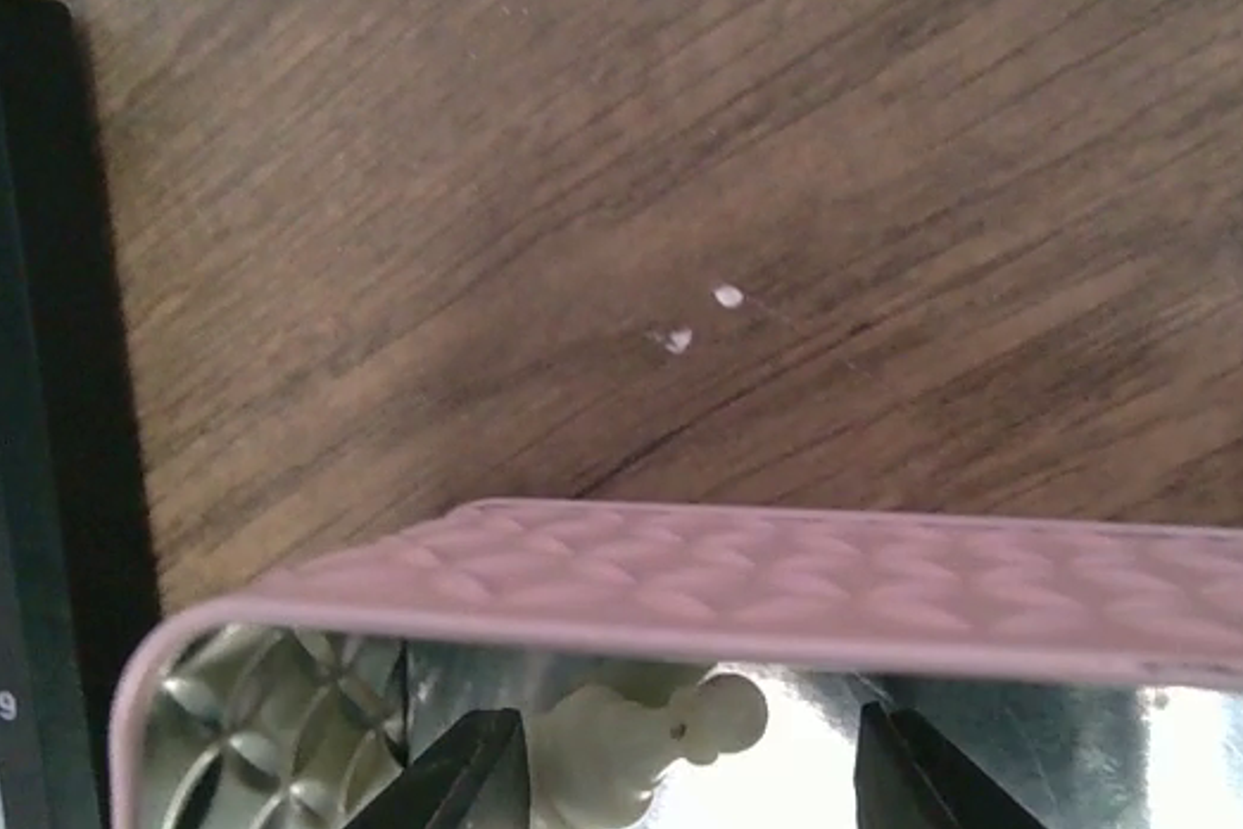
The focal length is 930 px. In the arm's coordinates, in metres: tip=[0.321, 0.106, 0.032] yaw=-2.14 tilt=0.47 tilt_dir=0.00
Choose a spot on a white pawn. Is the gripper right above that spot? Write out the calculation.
White pawn: pixel (602, 749)
Where the gripper would land: (717, 728)
Error right in the picture ~ -0.014 m
Error up in the picture ~ -0.003 m
Picture right, in the arm's axes = (cos(yaw), sin(yaw)) = (cos(-2.14), sin(-2.14)) = (-0.539, -0.842)
Picture up, in the arm's axes = (-sin(yaw), cos(yaw)) = (0.842, -0.539)
Move = error right * picture right + error up * picture up = -0.014 * (-0.539, -0.842) + (-0.003) * (0.842, -0.539) = (0.005, 0.013) m
Goal = tip + move = (0.321, 0.106) + (0.005, 0.013) = (0.326, 0.119) m
Distance to move = sqrt(0.005**2 + 0.013**2) = 0.014 m
Lined up (within 0.02 m)? 0.014 < 0.02, so yes
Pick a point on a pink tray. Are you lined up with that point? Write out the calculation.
Pink tray: pixel (1077, 602)
Where the gripper would land: (717, 728)
Error right in the picture ~ 0.034 m
Error up in the picture ~ 0.024 m
Picture right, in the arm's axes = (cos(yaw), sin(yaw)) = (cos(-2.14), sin(-2.14)) = (-0.539, -0.842)
Picture up, in the arm's axes = (-sin(yaw), cos(yaw)) = (0.842, -0.539)
Move = error right * picture right + error up * picture up = 0.034 * (-0.539, -0.842) + 0.024 * (0.842, -0.539) = (0.002, -0.042) m
Goal = tip + move = (0.321, 0.106) + (0.002, -0.042) = (0.323, 0.064) m
Distance to move = sqrt(0.002**2 + (-0.042)**2) = 0.042 m
Lined up (within 0.02 m)? 0.042 >= 0.02, so no
